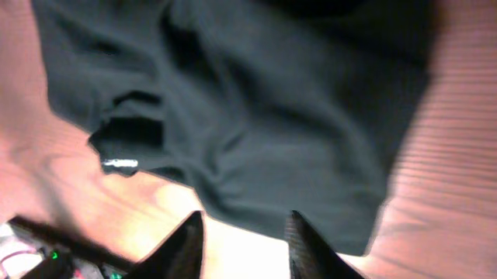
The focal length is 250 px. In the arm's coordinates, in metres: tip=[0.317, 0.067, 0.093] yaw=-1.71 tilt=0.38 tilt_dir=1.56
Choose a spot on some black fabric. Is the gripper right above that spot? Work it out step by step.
Black fabric: at (252, 94)
Going straight down, the gripper lands at: (290, 144)
Gap right in the picture ≈ -0.026 m
Gap up in the picture ≈ 0.028 m
Picture right, in the arm's axes = (cos(yaw), sin(yaw)) = (cos(-1.71), sin(-1.71)) = (-0.139, -0.990)
Picture up, in the arm's axes = (-sin(yaw), cos(yaw)) = (0.990, -0.139)
Move = gap right × picture right + gap up × picture up = -0.026 × (-0.139, -0.990) + 0.028 × (0.990, -0.139) = (0.031, 0.022) m
New position = tip + move = (0.317, 0.067) + (0.031, 0.022) = (0.348, 0.089) m
Distance to move = √(0.031² + 0.022²) = 0.038 m
Lined up (within 0.02 m)? 0.038 ≥ 0.02, so no
